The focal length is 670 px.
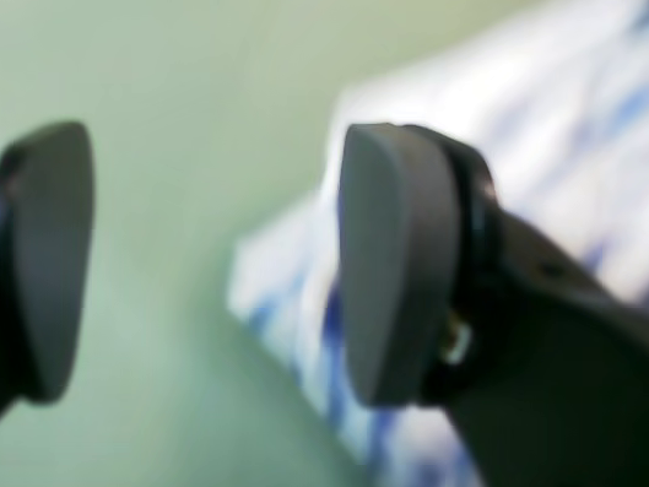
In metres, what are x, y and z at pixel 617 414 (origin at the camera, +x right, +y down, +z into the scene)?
(0.029, 0.017, 0.073)

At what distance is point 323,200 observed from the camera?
0.688 feet

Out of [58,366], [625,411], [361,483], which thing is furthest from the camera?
[361,483]

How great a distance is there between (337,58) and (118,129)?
7.7 cm

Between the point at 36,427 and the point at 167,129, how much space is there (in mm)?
102

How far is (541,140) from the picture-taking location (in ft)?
0.66

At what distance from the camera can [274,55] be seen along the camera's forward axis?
0.22 metres

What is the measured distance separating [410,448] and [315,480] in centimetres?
2.8

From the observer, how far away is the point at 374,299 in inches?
3.91

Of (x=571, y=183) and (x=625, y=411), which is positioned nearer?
(x=625, y=411)

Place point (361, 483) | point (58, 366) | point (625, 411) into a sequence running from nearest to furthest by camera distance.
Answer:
point (625, 411), point (58, 366), point (361, 483)

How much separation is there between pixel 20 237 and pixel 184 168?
13.2cm

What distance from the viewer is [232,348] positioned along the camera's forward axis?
201mm

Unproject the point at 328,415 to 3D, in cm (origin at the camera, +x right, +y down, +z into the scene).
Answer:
(0.0, 4.9, 19.7)

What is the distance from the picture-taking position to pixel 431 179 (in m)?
0.09

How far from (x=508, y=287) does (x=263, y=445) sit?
126 mm

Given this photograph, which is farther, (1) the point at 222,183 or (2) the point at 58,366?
(1) the point at 222,183

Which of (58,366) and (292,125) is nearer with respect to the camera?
(58,366)

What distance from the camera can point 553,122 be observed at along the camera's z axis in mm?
202

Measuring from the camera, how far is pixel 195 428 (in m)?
0.20

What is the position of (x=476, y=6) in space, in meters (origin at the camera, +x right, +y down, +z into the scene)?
(0.049, -0.079, 0.227)

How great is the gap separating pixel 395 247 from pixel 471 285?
0.01 meters

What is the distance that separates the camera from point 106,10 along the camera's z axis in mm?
225
